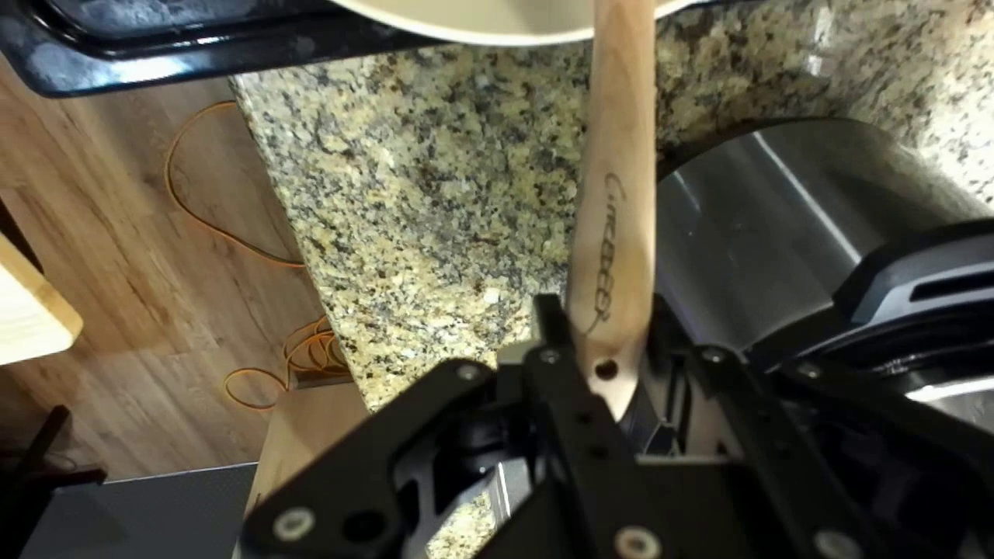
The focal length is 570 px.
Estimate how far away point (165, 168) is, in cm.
130.3
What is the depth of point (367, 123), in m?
0.35
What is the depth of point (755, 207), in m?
0.29
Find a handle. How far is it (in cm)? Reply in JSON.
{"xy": [612, 258], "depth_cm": 14.9}
